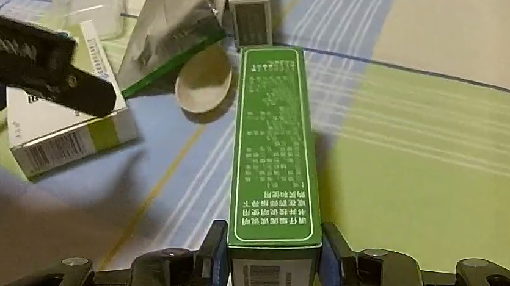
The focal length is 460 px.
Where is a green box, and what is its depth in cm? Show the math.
Location: (275, 218)
Edges: (231, 182), (317, 182)
Apparent size = 317 - 231 = 86 px
Physical size ≈ 2.5 cm
Depth = focal length · physical size / apparent size = 460 · 2.5 / 86 = 13.4 cm
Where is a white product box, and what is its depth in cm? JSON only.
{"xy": [248, 3], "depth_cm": 28.5}
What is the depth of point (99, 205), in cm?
21.5
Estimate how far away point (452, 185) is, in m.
0.212
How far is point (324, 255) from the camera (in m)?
0.119
